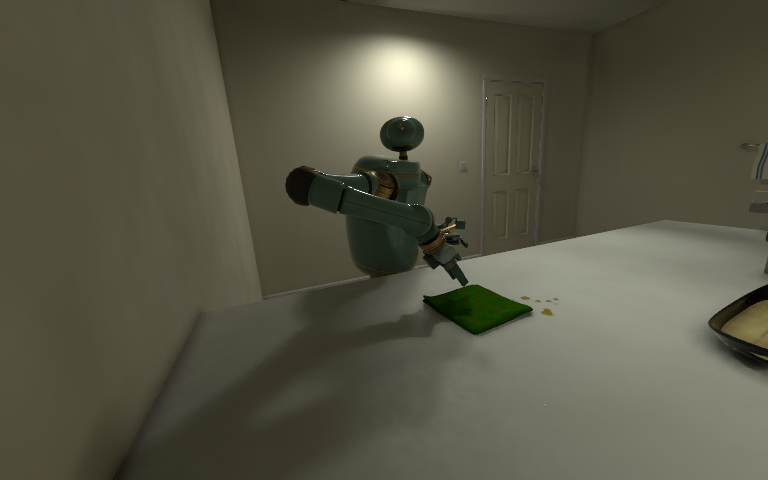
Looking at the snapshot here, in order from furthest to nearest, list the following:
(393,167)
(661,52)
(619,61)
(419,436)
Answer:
1. (619,61)
2. (661,52)
3. (393,167)
4. (419,436)

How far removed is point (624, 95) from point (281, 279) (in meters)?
4.18

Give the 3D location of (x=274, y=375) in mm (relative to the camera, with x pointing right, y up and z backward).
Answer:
(-200, -247, -526)

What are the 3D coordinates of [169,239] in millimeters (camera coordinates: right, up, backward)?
(-487, 1, -655)

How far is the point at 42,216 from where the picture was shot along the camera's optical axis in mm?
311

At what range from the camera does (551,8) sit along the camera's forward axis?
2773 millimetres

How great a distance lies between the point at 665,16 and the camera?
2818mm

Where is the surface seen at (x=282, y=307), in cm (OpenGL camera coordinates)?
(-28.1, -18.7, -79.9)

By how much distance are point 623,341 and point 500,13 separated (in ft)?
10.99

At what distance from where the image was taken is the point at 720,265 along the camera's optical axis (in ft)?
2.88

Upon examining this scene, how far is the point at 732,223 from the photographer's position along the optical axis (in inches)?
102.42

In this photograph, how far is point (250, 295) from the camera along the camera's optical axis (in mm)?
1866

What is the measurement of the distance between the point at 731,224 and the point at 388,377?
3.79m

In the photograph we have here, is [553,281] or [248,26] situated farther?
[248,26]

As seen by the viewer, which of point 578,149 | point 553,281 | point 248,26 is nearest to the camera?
point 553,281

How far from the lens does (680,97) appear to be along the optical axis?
2.80 metres

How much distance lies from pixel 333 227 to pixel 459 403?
2.44 metres

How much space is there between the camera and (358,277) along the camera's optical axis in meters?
2.96

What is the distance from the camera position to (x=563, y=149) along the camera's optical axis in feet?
11.87

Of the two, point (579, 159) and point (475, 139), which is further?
point (579, 159)

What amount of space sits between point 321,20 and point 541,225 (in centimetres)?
332.0

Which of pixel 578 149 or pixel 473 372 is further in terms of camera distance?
pixel 578 149

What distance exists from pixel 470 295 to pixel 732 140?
347.7cm
